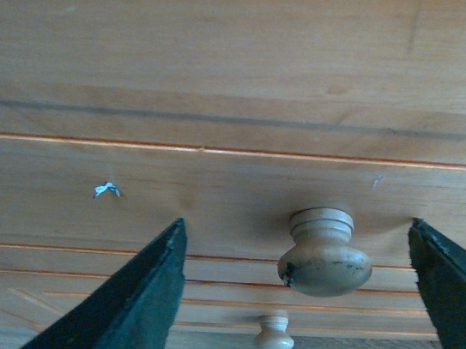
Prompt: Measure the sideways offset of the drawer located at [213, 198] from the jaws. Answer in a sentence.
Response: The left-right offset of the drawer located at [213, 198] with respect to the end effector is 0.8 in left.

